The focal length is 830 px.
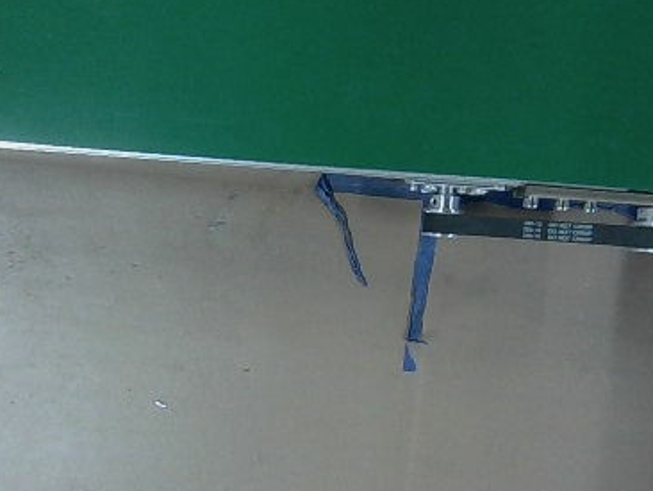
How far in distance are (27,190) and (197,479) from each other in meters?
0.189

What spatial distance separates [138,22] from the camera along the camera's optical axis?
1.300 feet

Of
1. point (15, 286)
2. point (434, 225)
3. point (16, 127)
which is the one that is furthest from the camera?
point (15, 286)

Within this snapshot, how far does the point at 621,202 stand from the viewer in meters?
0.394

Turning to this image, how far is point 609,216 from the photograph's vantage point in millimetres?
403

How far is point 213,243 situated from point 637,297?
24.1cm

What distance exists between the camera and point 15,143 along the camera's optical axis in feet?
1.297

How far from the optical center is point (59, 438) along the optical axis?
1.533ft

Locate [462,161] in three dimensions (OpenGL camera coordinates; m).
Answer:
(0.064, 0.039, -0.396)

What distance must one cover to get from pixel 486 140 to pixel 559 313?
0.415 feet

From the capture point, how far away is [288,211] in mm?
466

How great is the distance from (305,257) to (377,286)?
0.043 m

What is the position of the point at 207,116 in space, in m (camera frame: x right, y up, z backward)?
(-0.056, 0.060, -0.396)

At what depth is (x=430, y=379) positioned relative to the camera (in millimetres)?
468

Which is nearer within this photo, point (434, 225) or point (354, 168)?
point (354, 168)

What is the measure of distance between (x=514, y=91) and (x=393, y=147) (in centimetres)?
6.2

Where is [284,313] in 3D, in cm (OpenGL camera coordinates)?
(-2.4, -3.8, -46.7)

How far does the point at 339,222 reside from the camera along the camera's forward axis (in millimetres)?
467

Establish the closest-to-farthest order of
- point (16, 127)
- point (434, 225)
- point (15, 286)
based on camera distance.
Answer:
point (16, 127) < point (434, 225) < point (15, 286)

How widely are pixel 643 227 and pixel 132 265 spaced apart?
269 mm

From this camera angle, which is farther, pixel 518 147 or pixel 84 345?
pixel 84 345

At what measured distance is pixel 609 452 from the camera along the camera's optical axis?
0.470 m

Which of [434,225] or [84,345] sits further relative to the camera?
[84,345]
